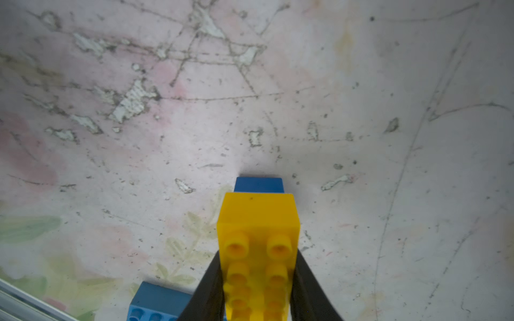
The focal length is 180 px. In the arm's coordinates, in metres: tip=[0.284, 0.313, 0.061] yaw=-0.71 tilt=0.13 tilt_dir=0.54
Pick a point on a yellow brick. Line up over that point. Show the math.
Yellow brick: pixel (257, 221)
Going straight down, the gripper lands at: (255, 260)
Gap right in the picture: about 0.000 m
Gap up in the picture: about 0.034 m
Picture right, in the arm's axes = (cos(yaw), sin(yaw)) = (cos(-0.71), sin(-0.71)) = (0.758, -0.652)
Picture up, in the arm's axes = (-sin(yaw), cos(yaw)) = (0.652, 0.758)
Move = gap right * picture right + gap up * picture up = 0.000 * (0.758, -0.652) + 0.034 * (0.652, 0.758) = (0.022, 0.026) m
New position = tip + move = (0.284, 0.313) + (0.022, 0.026) = (0.306, 0.339) m
Distance to move = sqrt(0.022^2 + 0.026^2) = 0.034 m
Lined up before moving (within 0.02 m)? 0.034 >= 0.02, so no
